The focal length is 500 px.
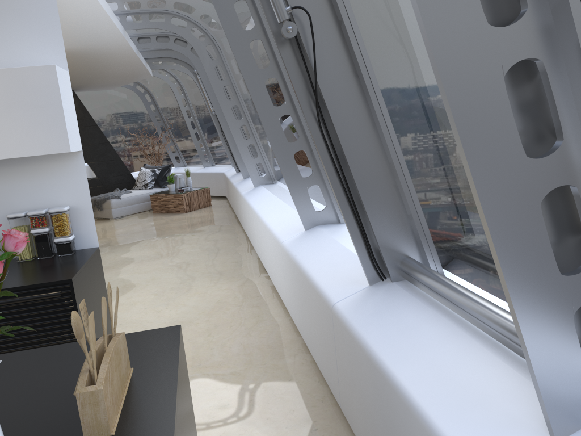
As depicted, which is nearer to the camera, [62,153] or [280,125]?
[62,153]

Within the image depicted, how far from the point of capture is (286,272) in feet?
12.8

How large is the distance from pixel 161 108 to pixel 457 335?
41.9 ft

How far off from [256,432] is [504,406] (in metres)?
1.53

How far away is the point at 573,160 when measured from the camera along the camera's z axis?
44.7 inches

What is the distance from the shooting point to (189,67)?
9.92 m

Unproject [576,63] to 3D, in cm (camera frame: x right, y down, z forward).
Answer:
(60, -33, 106)

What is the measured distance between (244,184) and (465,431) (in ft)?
23.1

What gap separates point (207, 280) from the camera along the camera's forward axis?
5.45 m

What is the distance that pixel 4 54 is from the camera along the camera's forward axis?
3197mm

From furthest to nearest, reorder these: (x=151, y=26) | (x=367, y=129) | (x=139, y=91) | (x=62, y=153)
(x=139, y=91), (x=151, y=26), (x=62, y=153), (x=367, y=129)

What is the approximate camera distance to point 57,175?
3371 millimetres

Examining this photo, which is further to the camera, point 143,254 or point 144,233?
point 144,233

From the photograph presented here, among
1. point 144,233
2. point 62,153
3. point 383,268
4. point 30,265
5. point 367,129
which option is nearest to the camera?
point 367,129

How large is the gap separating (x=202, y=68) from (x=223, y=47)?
1.97 meters

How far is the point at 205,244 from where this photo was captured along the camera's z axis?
7.20 m

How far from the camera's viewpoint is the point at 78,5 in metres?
4.92

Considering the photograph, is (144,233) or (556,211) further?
(144,233)

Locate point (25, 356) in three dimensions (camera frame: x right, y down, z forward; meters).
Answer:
(-0.91, 0.48, 1.73)

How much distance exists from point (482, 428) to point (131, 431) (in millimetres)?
934

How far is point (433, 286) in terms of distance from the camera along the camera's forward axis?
2.15m

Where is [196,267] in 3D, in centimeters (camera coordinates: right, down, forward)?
(-113, 59, 604)

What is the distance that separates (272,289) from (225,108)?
329cm
